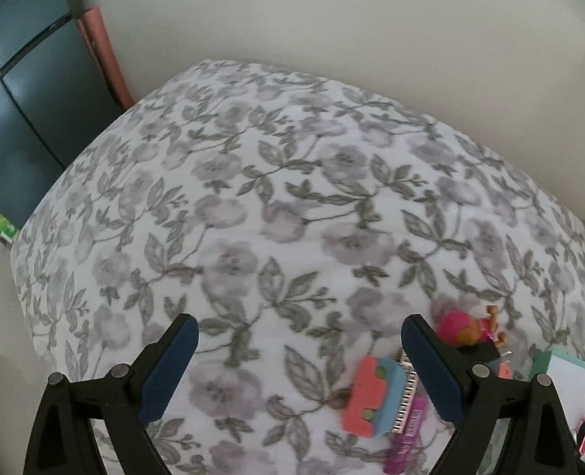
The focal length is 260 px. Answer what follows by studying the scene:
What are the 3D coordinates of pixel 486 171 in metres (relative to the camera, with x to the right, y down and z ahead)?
(0.286, -0.100, 0.296)

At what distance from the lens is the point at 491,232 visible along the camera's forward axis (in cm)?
25.1

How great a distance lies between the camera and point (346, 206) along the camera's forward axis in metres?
0.283

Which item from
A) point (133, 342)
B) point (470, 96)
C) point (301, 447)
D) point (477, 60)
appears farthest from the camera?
point (470, 96)

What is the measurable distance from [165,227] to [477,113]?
50.1cm

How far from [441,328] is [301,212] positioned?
0.610 ft

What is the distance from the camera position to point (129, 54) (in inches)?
30.51

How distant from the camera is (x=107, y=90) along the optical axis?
0.925 m

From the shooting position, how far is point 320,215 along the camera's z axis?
0.279 metres

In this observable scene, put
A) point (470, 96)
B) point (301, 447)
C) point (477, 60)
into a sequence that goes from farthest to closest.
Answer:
point (470, 96) → point (477, 60) → point (301, 447)

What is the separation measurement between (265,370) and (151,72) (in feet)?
3.742

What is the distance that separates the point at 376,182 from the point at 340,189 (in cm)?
4.6

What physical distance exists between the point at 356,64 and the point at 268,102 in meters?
0.181

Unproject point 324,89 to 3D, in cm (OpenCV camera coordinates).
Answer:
(5.5, -26.4, 40.7)

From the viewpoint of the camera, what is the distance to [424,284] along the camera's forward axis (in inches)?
9.11

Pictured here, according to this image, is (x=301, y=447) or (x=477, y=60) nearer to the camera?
(x=301, y=447)

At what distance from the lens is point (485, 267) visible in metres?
0.231

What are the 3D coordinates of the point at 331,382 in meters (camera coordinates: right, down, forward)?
(0.033, 0.125, 0.198)

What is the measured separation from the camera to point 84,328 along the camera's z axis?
0.231 m

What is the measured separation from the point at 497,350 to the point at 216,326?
254 mm

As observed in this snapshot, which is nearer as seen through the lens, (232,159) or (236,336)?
(236,336)

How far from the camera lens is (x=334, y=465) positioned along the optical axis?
159 mm

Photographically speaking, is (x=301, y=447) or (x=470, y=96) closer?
(x=301, y=447)
